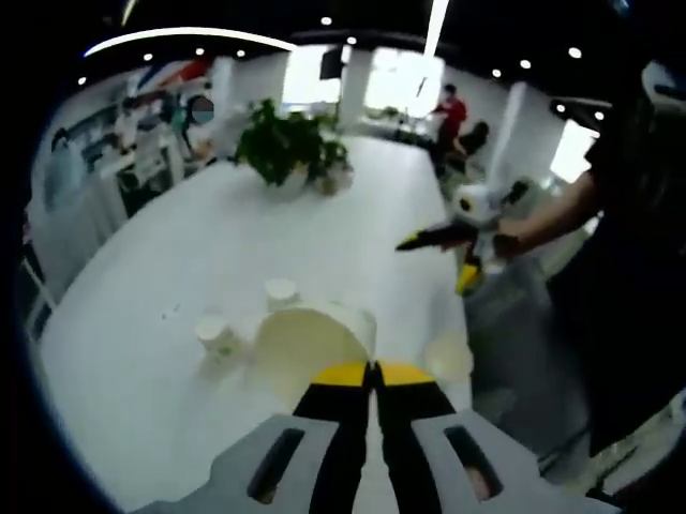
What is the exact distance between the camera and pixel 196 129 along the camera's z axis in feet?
3.63

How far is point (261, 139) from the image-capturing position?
54.0 centimetres

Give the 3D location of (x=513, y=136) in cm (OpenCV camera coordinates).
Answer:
(306.9, -266.7, 350.6)

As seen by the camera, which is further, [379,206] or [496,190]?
[379,206]

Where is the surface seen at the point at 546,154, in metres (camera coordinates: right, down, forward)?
(3.423, -2.089, 2.994)

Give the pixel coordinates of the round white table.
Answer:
(161, 257)

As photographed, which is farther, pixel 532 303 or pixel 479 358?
pixel 479 358

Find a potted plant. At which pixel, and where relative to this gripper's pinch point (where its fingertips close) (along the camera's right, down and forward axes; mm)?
[288, 145], offset (-222, -389, 436)

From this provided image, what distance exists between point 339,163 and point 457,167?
8.240 feet

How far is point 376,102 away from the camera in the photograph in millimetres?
4052

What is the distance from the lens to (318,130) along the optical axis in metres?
0.62

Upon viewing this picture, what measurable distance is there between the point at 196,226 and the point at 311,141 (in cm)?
44.1

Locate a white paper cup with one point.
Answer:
(306, 349)

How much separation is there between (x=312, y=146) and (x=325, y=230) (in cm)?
28.8

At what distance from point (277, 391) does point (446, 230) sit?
0.36 m

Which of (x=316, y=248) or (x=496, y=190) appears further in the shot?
(x=316, y=248)

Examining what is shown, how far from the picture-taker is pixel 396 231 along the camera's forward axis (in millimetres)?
660

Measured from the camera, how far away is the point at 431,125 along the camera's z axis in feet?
12.37

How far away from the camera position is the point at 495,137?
13.026ft

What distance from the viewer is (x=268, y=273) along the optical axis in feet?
1.51
